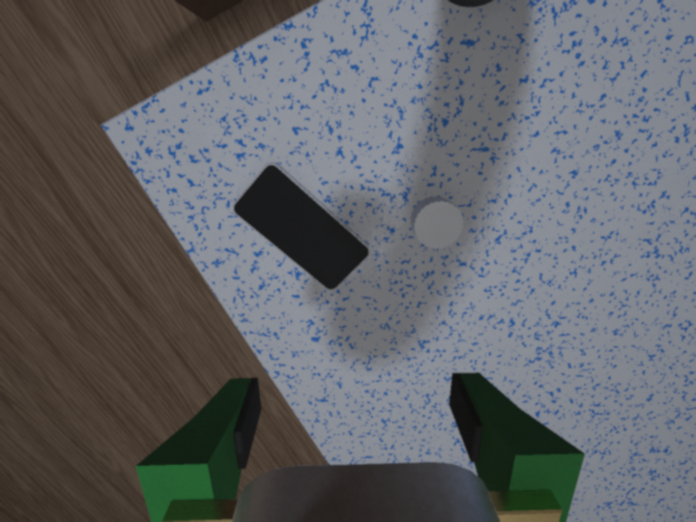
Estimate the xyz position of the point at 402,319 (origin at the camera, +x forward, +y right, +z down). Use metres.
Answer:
(0.470, 0.067, 0.072)

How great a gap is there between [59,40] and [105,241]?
0.58 m

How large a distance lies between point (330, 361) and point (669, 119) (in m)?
0.46

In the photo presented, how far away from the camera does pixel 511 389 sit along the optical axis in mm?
511

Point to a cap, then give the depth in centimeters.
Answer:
(436, 222), 40.0 centimeters

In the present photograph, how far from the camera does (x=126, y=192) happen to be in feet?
3.97

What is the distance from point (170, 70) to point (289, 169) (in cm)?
93.0

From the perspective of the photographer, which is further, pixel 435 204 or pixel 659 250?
pixel 659 250

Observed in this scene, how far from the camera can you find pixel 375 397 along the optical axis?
0.51 m

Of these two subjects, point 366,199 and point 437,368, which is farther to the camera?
point 437,368

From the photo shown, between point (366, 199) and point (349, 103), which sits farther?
point (366, 199)

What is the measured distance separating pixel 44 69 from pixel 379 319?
4.092ft

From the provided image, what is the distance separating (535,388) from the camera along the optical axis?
51.1cm

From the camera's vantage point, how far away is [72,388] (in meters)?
1.48

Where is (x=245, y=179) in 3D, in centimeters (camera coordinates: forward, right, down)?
(40.6, -10.9, -8.7)

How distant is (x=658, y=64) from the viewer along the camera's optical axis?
0.37 m

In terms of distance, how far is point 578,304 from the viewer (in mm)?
466

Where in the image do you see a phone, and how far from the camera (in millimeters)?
[301,226], 417 millimeters

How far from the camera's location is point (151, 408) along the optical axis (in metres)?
1.52
